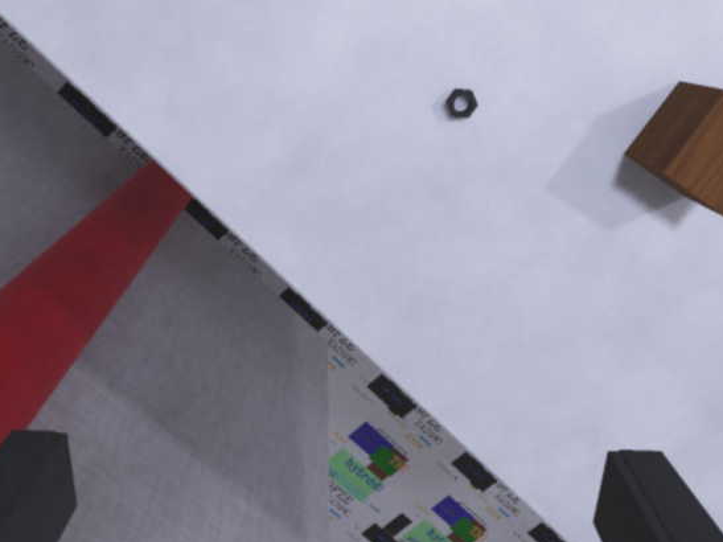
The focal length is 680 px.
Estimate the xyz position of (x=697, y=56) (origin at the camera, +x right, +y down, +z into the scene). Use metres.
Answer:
(0.160, -0.102, 0.326)

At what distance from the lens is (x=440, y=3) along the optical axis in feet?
1.02

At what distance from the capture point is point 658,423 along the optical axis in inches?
15.73

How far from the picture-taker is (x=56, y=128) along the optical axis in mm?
1056

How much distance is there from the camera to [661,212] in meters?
0.35

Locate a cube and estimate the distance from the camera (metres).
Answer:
(706,147), 0.299 metres

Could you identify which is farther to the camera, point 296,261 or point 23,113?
point 23,113

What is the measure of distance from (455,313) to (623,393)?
0.11 m

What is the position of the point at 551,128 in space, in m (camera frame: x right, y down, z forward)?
(0.093, -0.070, 0.335)

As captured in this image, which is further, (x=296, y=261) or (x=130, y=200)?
(x=130, y=200)

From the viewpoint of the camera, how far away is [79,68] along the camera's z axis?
1.026ft

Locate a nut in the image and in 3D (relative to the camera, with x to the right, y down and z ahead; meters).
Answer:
[468,109], at (0.051, -0.077, 0.324)

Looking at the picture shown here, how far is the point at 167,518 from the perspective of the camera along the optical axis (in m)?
0.65

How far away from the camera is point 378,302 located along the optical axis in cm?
36.3

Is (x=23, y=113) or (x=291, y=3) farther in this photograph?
(x=23, y=113)

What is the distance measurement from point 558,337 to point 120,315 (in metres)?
0.61

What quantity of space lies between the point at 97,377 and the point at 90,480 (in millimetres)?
136

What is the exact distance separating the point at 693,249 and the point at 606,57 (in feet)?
0.37

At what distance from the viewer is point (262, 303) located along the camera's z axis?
1223 millimetres
